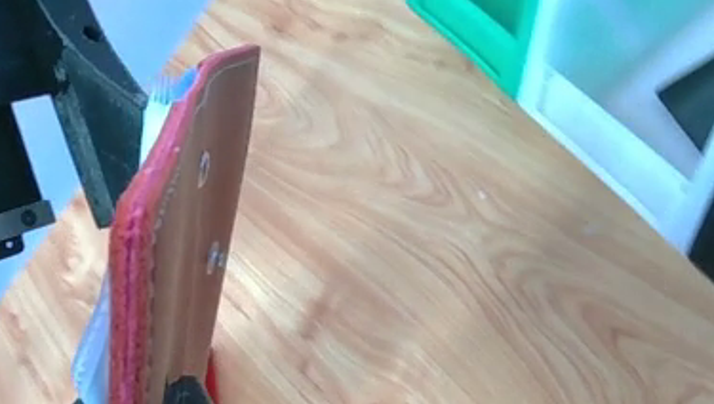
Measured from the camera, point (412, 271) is 0.47 meters away.
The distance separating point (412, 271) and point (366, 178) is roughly 0.08 meters.
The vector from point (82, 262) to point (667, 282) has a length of 0.45 meters.
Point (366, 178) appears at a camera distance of 0.53 meters.
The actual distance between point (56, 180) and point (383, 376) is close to 0.41 meters.
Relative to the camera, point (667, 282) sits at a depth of 0.40 meters.
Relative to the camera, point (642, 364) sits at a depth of 0.38 meters.
